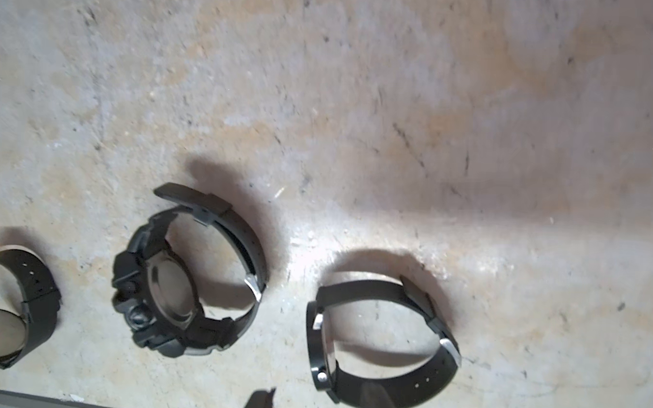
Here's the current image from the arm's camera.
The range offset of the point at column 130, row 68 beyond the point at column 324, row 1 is 2.5 cm.
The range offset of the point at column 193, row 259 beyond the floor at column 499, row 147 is 4.6 cm.
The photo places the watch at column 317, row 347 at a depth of 14.4 cm.
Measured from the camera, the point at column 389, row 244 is 15.9 cm away.
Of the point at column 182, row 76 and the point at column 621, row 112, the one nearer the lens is the point at column 621, row 112.
